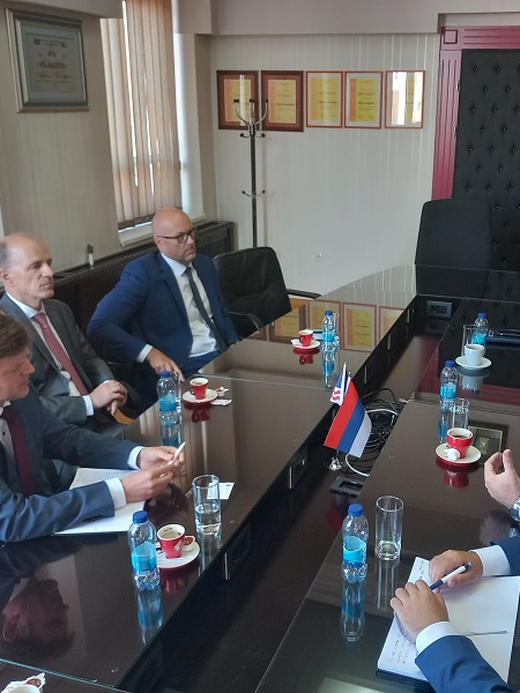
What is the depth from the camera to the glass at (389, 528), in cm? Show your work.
Edge pixels: (389, 495), (388, 561)
Real size across the line of sight ≈ 13.6 cm
Size in pixels = √((389 - 388)² + (561 - 495)²) = 66 px
Focal length ≈ 720 px
Depth = focal length · real size / size in pixels = 720 · 13.6 / 66 = 148.4 cm
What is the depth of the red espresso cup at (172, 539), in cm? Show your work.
Edge pixels: (170, 524), (170, 558)
Real size across the line of sight ≈ 7.3 cm
Size in pixels = 558 - 524 = 34 px
Depth = focal length · real size / size in pixels = 720 · 7.3 / 34 = 154.6 cm
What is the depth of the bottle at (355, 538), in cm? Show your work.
Edge pixels: (355, 503), (355, 583)
Real size across the line of sight ≈ 16.1 cm
Size in pixels = 583 - 503 = 80 px
Depth = focal length · real size / size in pixels = 720 · 16.1 / 80 = 144.9 cm
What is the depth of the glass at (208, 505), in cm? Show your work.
Edge pixels: (204, 474), (209, 535)
Real size across the line of sight ≈ 13.7 cm
Size in pixels = √((209 - 204)² + (535 - 474)²) = 61 px
Depth = focal length · real size / size in pixels = 720 · 13.7 / 61 = 161.7 cm
